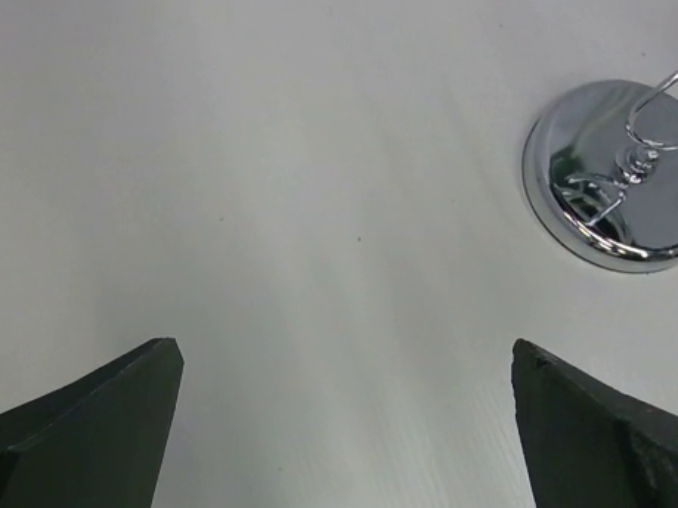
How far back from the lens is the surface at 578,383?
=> about 10.9 centimetres
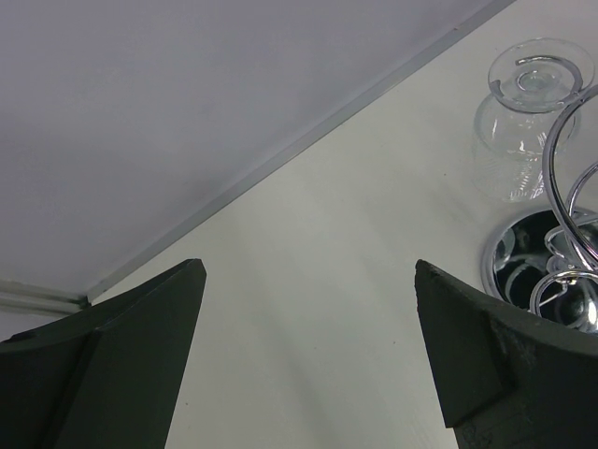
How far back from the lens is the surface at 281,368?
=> about 44.9 centimetres
